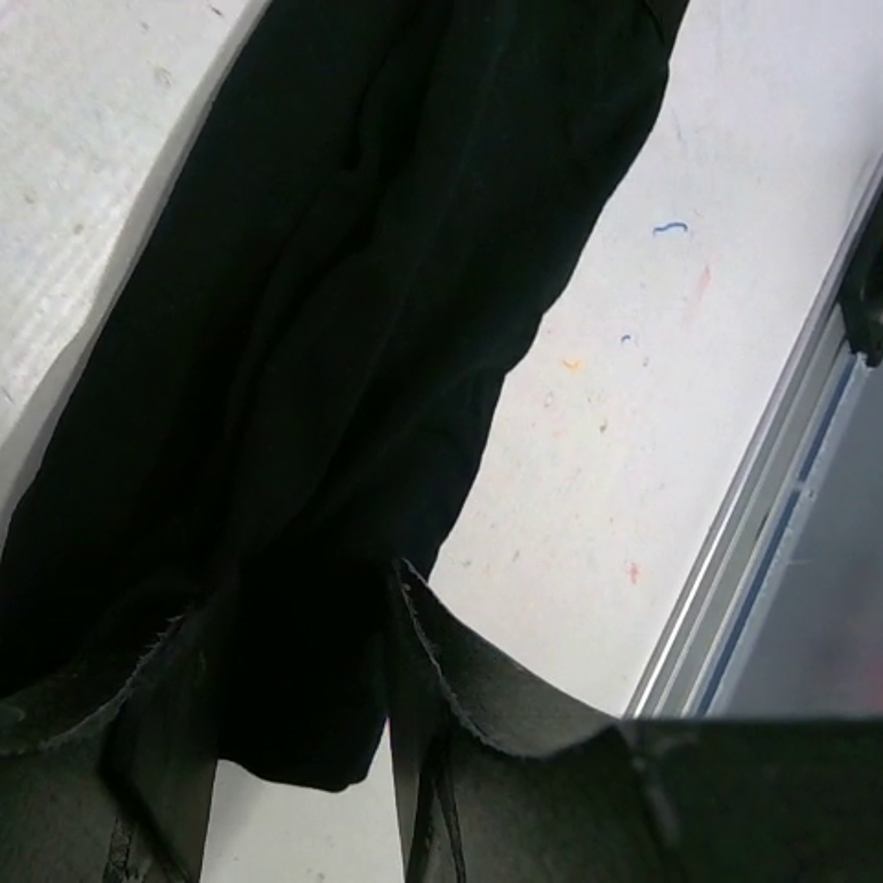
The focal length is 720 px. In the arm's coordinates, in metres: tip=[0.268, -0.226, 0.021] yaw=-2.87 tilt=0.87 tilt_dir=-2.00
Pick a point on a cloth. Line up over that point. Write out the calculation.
Cloth: at (403, 164)
Going straight down, the gripper lands at: (299, 560)
Gap right in the picture ≈ 0.031 m
Gap up in the picture ≈ 0.083 m
Picture right, in the arm's axes = (cos(yaw), sin(yaw)) = (cos(-2.87), sin(-2.87)) = (-0.963, -0.268)
Picture up, in the arm's axes = (-sin(yaw), cos(yaw)) = (0.268, -0.963)
Move = gap right × picture right + gap up × picture up = 0.031 × (-0.963, -0.268) + 0.083 × (0.268, -0.963) = (-0.008, -0.088) m
New position = tip + move = (0.268, -0.226) + (-0.008, -0.088) = (0.260, -0.314) m
Length of the move = √((-0.008)² + (-0.088)²) = 0.088 m
Lined up already (within 0.02 m)? 0.088 ≥ 0.02, so no
